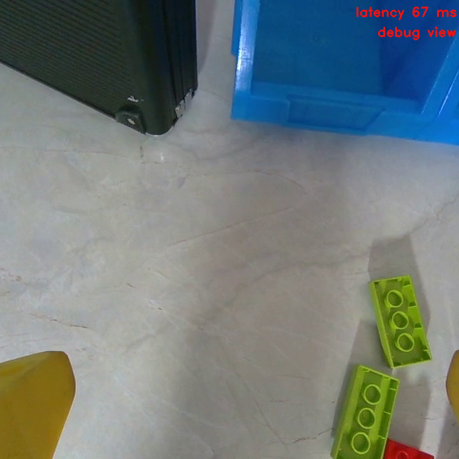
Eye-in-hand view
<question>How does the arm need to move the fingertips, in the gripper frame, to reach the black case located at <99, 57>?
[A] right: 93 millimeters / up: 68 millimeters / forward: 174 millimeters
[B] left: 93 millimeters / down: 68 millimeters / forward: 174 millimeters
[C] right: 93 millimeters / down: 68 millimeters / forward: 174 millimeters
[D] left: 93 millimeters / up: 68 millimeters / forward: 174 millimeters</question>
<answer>[D]</answer>
